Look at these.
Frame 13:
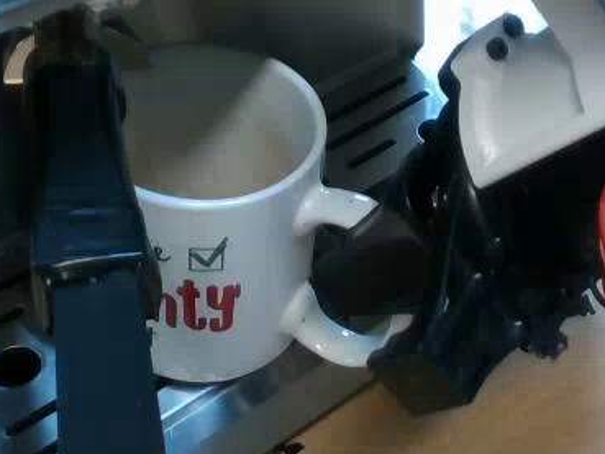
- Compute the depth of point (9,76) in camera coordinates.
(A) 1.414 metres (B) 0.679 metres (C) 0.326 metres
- C
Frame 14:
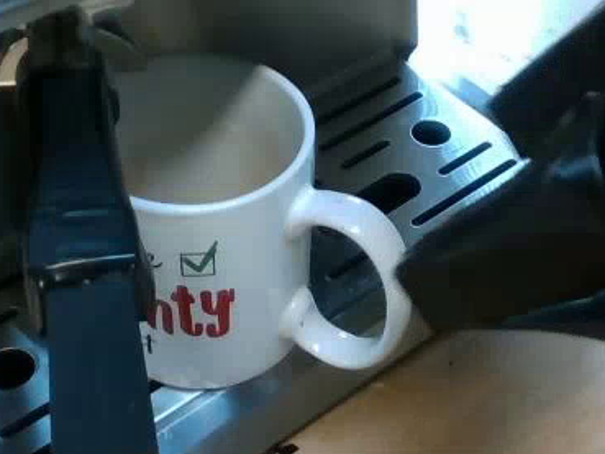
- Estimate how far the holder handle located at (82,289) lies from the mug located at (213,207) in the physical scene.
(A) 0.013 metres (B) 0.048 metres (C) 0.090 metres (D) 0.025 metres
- C
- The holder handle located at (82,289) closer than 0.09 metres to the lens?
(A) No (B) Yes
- A
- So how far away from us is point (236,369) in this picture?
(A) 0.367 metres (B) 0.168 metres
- A
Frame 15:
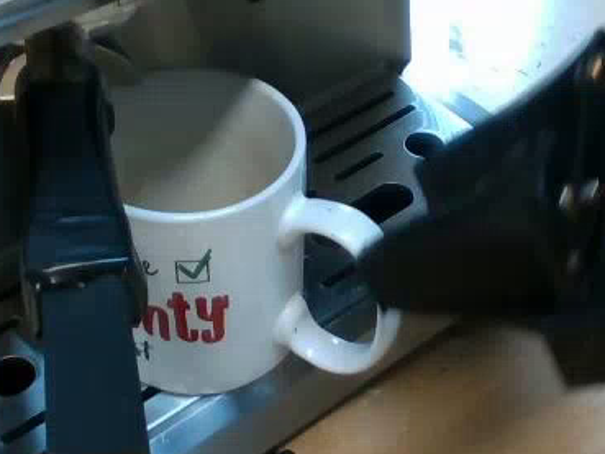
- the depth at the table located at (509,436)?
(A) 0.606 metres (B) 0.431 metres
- B
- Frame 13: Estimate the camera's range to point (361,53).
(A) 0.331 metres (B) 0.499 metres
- B
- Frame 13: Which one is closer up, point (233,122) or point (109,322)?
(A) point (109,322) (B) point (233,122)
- A
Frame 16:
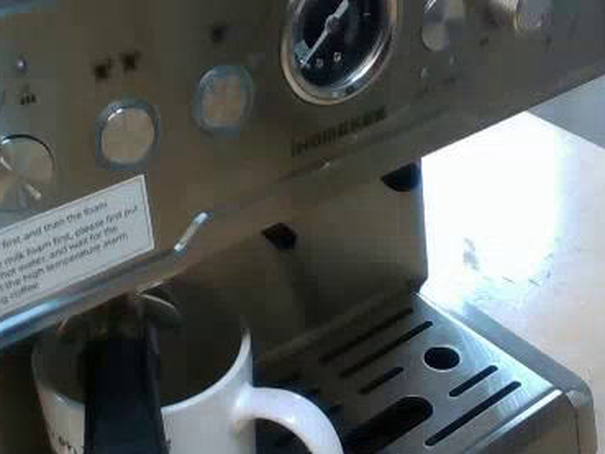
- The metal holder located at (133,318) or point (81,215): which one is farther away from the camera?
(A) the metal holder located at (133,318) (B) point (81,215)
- A
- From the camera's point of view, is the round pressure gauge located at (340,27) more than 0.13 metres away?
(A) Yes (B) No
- A
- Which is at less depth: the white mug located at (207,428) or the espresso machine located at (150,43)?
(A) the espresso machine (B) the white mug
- A
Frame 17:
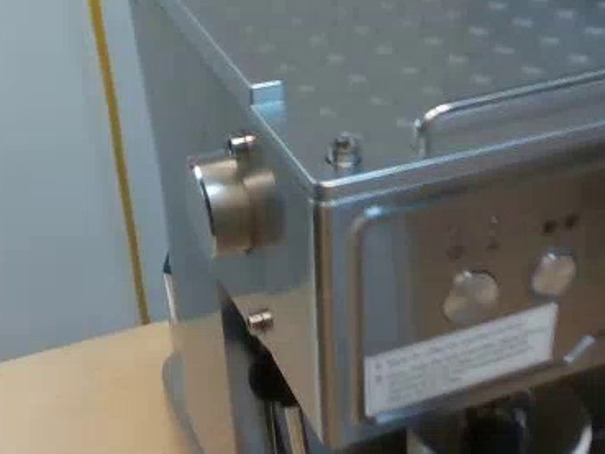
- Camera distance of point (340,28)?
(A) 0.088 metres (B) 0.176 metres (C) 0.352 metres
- C
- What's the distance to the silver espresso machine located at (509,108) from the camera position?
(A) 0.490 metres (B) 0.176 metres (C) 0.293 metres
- C
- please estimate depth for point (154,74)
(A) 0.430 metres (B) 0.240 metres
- A
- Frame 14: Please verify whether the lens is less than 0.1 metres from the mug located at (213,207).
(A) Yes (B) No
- B
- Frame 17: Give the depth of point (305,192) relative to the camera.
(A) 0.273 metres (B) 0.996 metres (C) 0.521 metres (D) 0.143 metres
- A
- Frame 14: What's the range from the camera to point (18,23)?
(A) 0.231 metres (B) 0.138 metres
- A
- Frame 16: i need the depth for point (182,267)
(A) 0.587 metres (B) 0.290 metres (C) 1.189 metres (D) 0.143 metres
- B
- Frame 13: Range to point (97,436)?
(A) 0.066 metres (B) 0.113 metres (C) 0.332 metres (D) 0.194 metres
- D
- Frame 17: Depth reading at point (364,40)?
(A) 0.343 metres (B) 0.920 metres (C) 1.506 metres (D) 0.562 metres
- A
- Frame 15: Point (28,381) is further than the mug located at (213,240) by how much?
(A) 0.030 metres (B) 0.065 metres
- B
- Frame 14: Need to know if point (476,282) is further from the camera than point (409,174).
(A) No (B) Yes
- A
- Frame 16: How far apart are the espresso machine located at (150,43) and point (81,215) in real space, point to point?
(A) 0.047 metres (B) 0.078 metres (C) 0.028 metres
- A
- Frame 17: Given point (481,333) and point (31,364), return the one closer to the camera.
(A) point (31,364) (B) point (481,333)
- B
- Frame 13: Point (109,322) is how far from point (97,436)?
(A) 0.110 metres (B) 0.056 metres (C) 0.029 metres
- C
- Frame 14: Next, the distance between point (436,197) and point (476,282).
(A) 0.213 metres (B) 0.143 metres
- A
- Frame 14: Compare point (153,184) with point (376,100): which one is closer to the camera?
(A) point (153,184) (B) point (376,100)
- A
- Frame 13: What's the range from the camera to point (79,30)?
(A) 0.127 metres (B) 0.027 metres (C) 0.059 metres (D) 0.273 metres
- D
